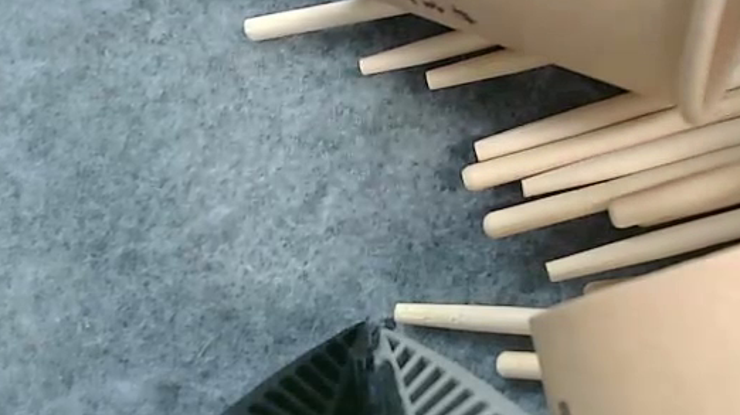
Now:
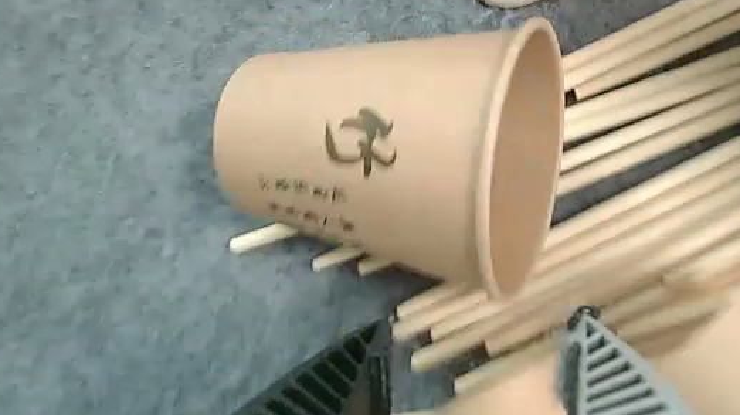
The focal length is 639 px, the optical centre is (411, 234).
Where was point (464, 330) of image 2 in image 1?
[580, 189]
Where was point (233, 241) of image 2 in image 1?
[250, 23]
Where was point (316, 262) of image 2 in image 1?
[366, 65]
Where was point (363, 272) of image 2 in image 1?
[435, 87]
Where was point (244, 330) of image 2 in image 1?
[244, 152]
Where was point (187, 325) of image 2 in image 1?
[167, 133]
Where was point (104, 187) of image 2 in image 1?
out of view
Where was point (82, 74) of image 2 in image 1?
out of view
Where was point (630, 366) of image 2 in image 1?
on the gripper
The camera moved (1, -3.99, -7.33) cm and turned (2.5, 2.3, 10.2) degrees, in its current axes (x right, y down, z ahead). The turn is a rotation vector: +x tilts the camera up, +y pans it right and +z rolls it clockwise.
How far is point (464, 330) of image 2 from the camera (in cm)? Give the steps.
Same point in image 1: (580, 189)
Lens distortion: small
Without the rotation = (580, 189) rotated by (-2.5, -2.3, -10.2) degrees = (544, 191)
Disparity in y = 191 − 330 = -139 px
Pixels from centre = 191 − 234 = -43 px
Depth = (focal length × move down − pixels from centre × move ahead) ÷ disparity = (639 × (-3.99) − (-43) × (-7.33)) ÷ (-139) = (-2549.61 − 315.19) ÷ (-139) = -2864.8 ÷ (-139) = 20.6 cm
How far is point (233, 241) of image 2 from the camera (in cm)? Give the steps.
Same point in image 1: (250, 23)
Lens distortion: small
Without the rotation = (250, 23) rotated by (-2.5, -2.3, -10.2) degrees = (192, 85)
Disparity in y = 85 − 241 = -156 px
Pixels from centre = 85 − 234 = -149 px
Depth = (focal length × move down − pixels from centre × move ahead) ÷ disparity = (639 × (-3.99) − (-149) × (-7.33)) ÷ (-156) = (-2549.61 − 1092.17) ÷ (-156) = -3641.78 ÷ (-156) = 23.3 cm
